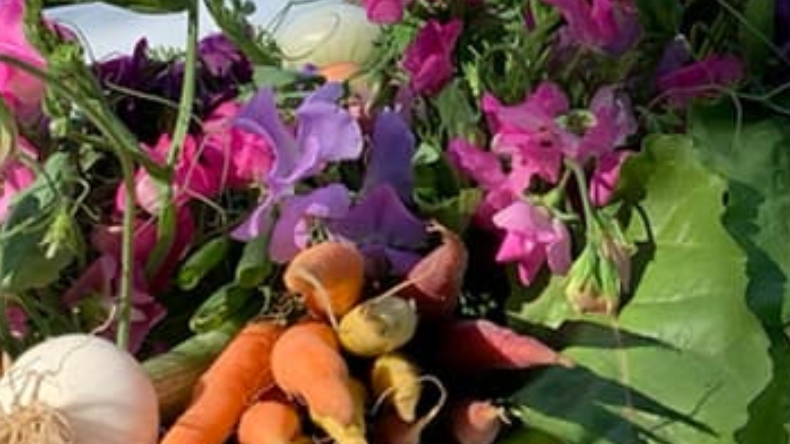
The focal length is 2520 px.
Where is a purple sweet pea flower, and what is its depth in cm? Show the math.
Position in the image: (297, 150)
Opposite edges: (241, 241), (336, 87)
Size in the image = sqrt((336 - 241)**2 + (241 - 87)**2) = 181 px
Actual size ~ 7.1 cm
Depth = focal length * actual size / size in the image = 2520 * 7.1 / 181 = 98.9 cm
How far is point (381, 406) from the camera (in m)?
0.962
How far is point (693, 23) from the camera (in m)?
1.084
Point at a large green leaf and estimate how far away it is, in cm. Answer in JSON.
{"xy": [657, 374], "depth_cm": 97.3}
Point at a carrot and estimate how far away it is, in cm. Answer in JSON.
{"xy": [186, 442], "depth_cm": 92.1}
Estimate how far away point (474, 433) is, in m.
0.964
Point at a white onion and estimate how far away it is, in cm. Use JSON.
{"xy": [89, 408], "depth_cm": 91.0}
